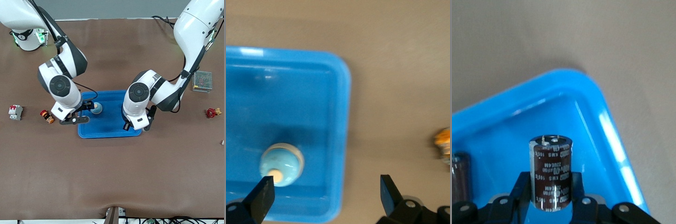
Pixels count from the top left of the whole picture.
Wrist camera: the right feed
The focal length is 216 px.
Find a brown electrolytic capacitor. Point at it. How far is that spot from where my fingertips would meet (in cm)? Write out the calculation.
Where the fingertips would meet: pixel (550, 192), depth ≈ 16.4 cm
Brown electrolytic capacitor: pixel (549, 172), depth ≈ 14.0 cm
Ahead = object depth - fingertip depth = 14.0 - 16.4 = -2.4 cm
Right of the fingertips ≈ 0.1 cm
Down from the fingertips ≈ -2.2 cm
Straight-line distance = √(ahead² + right² + down²) = √((-2.4)² + 0.1² + (-2.2)²) = 3.3 cm
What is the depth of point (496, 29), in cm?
20.3
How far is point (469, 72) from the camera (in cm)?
21.1
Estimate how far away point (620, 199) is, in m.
0.226
